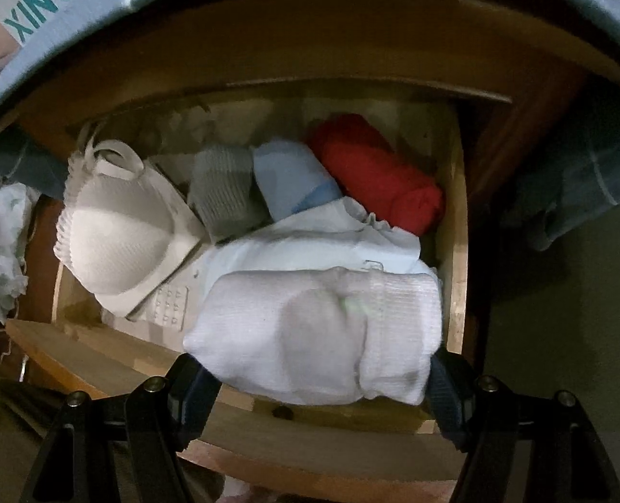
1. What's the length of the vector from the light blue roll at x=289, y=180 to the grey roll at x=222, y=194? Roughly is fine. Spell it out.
Six centimetres.
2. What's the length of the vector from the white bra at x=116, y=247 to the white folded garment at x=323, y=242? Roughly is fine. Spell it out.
Nineteen centimetres.
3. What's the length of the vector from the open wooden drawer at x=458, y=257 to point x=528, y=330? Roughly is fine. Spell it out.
Eighteen centimetres.
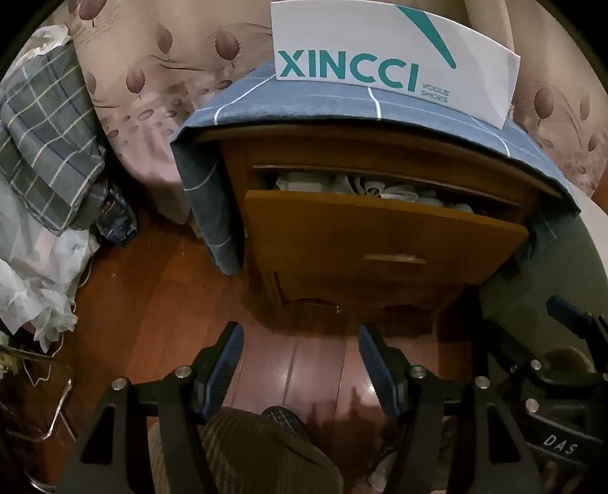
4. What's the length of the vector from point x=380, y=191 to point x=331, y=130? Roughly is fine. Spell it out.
Fourteen centimetres.
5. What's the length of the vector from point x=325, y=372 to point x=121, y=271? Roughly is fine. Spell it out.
Seventy-seven centimetres.
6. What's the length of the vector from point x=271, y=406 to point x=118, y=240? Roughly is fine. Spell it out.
Eighty-four centimetres.
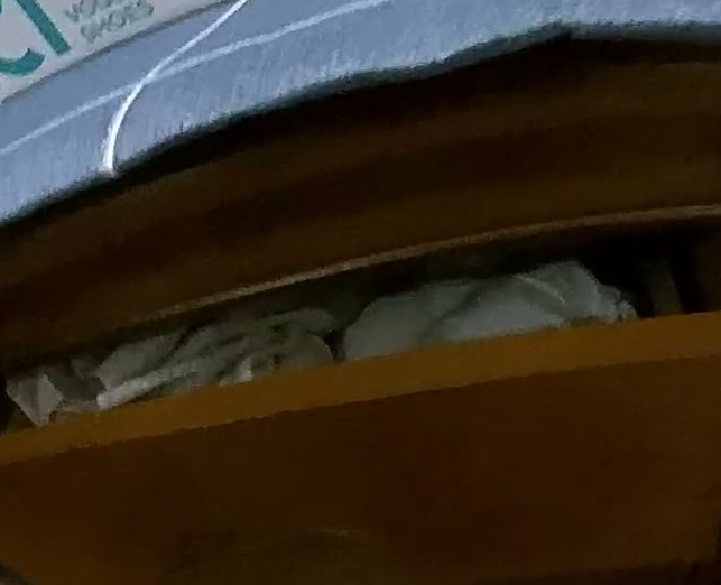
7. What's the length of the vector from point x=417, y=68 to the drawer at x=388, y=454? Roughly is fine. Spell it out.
Fourteen centimetres.
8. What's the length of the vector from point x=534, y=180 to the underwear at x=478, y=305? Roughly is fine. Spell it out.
Ten centimetres.
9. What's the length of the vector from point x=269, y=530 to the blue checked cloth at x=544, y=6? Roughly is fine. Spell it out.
Twenty-three centimetres.
